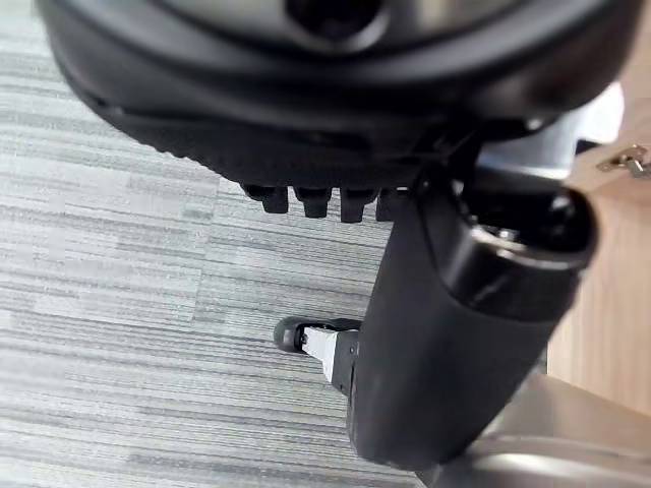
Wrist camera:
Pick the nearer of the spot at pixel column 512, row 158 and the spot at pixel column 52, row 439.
spot at pixel column 512, row 158

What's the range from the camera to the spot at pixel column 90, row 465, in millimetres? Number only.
455

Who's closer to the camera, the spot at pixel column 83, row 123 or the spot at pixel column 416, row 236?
spot at pixel column 416, row 236

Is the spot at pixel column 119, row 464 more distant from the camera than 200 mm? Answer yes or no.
yes

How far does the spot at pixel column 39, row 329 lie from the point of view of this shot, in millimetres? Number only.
473

